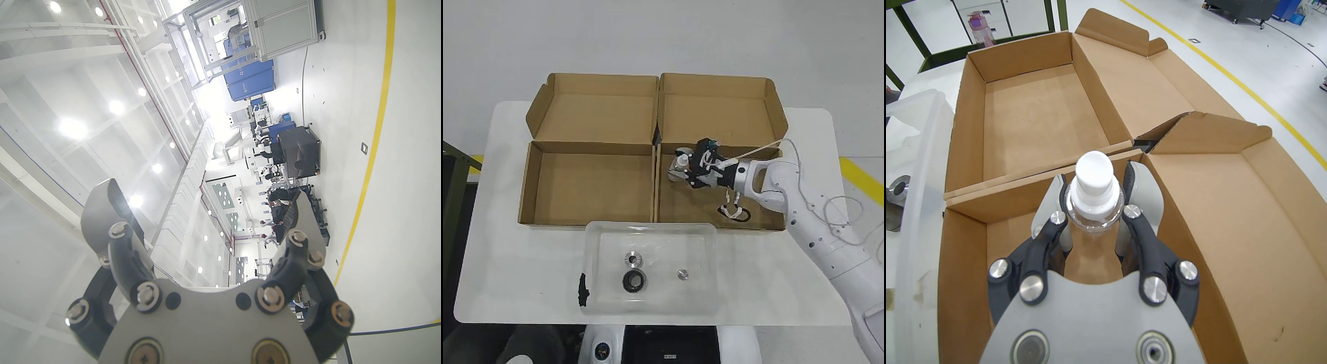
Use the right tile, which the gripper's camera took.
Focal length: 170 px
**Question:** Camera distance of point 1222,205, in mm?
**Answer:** 178

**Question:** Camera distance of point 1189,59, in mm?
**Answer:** 1567

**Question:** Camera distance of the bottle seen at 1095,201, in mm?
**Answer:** 89

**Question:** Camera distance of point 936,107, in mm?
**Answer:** 186

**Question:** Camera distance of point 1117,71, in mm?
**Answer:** 282

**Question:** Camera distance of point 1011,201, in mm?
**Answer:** 187

